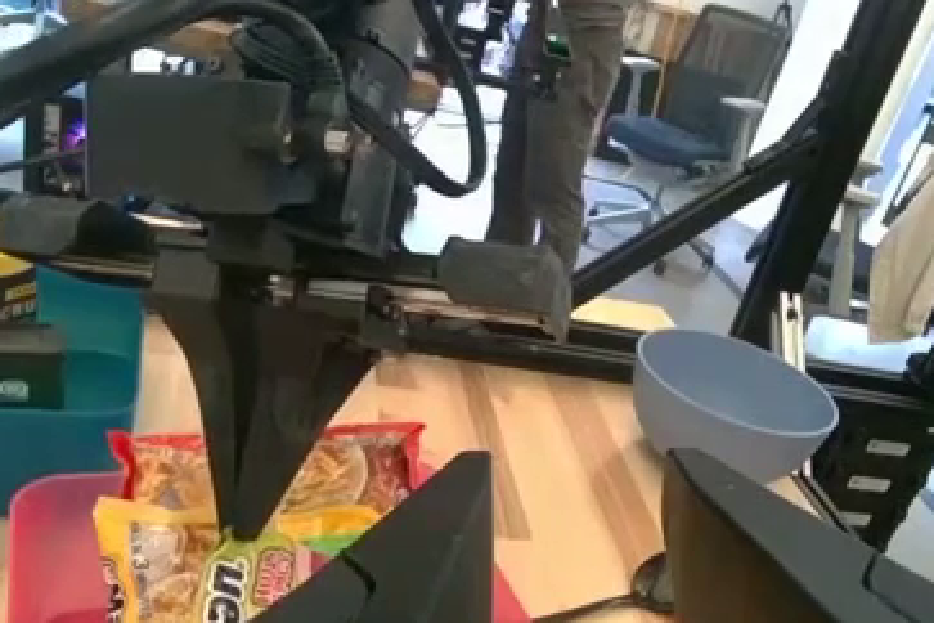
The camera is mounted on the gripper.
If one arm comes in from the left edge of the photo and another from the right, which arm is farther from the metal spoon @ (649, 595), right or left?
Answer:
left
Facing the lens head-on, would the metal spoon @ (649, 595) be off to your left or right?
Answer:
left
